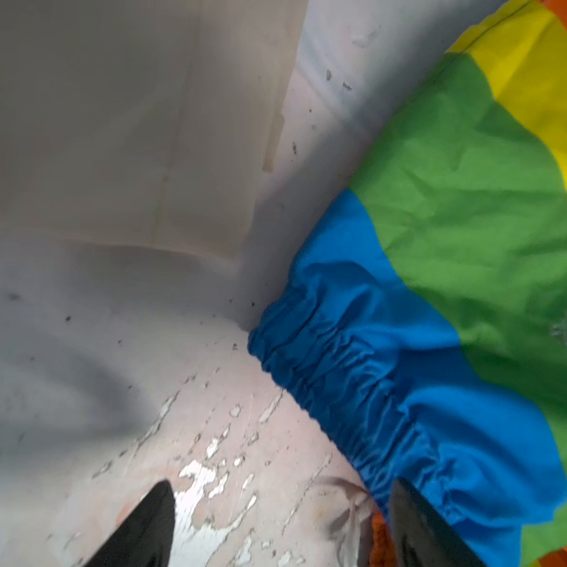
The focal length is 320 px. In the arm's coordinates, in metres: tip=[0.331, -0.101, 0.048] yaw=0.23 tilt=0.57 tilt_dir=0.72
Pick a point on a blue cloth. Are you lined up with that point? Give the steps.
Blue cloth: pixel (356, 345)
Spot straight below the gripper: (228, 424)
Error right in the picture ≈ 0.044 m
Error up in the picture ≈ 0.030 m
Picture right, in the arm's axes = (cos(yaw), sin(yaw)) = (cos(0.23), sin(0.23)) = (0.974, 0.228)
Picture up, in the arm's axes = (-sin(yaw), cos(yaw)) = (-0.228, 0.974)
Move = error right × picture right + error up × picture up = 0.044 × (0.974, 0.228) + 0.030 × (-0.228, 0.974) = (0.036, 0.039) m
New position = tip + move = (0.331, -0.101) + (0.036, 0.039) = (0.367, -0.062) m
Length of the move = √(0.036² + 0.039²) = 0.053 m
Lined up (within 0.02 m)? 0.053 ≥ 0.02, so no
